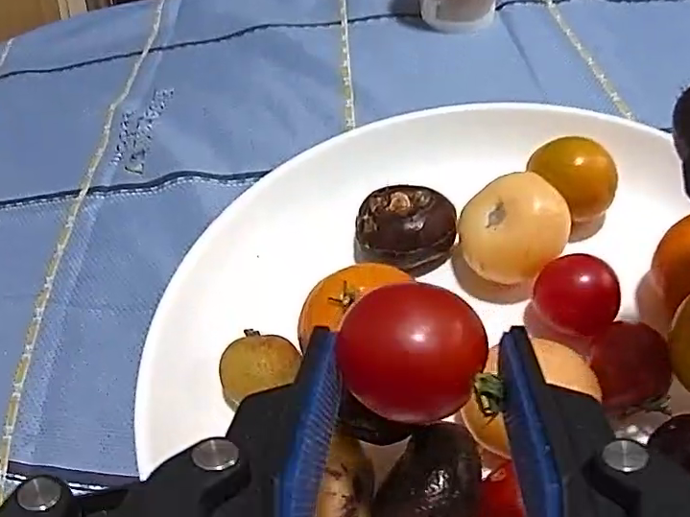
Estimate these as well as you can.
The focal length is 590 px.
Would the white plate at (233, 296) be right of centre in a horizontally flipped copy of this image? -> Yes
Someone sharing the camera's viewpoint is told to glance toward the white plate at (233, 296). With 12 o'clock straight ahead, should they glance nearer 3 o'clock or 9 o'clock? -> 9 o'clock
